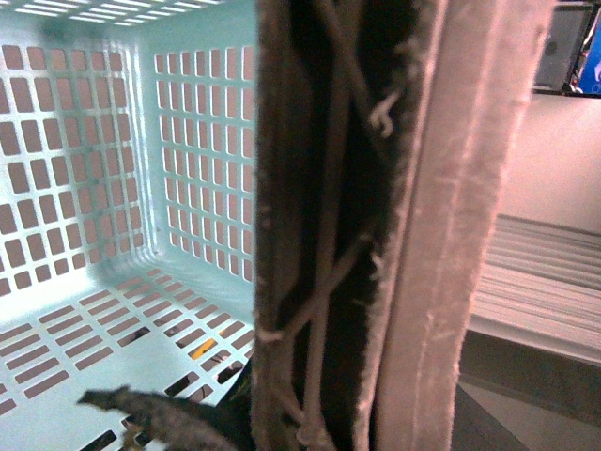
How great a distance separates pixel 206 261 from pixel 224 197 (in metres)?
0.071

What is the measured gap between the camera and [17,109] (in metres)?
0.251

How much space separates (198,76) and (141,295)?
18.2 cm

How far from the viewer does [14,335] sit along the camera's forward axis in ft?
0.898

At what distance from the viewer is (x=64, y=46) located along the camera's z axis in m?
0.257

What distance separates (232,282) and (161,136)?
0.138 metres

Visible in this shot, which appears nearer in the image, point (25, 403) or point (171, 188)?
point (25, 403)

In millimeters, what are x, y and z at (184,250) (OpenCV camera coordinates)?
(-109, 19, 353)

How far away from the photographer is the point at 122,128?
1.011 ft

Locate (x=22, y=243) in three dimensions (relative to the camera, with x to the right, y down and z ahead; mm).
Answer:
(-210, 10, 281)

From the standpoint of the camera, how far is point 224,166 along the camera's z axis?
0.290m

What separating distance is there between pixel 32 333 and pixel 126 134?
0.169 m

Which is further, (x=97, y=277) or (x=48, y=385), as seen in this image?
(x=97, y=277)

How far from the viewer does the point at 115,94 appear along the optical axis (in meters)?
0.293

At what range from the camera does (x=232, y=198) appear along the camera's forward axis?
0.296 m

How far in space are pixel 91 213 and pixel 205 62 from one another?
15.9 centimetres

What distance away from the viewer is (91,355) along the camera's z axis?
0.261m

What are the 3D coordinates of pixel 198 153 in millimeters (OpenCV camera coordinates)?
(-82, -62, 301)

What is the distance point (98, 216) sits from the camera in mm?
319

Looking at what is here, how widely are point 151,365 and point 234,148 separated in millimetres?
164
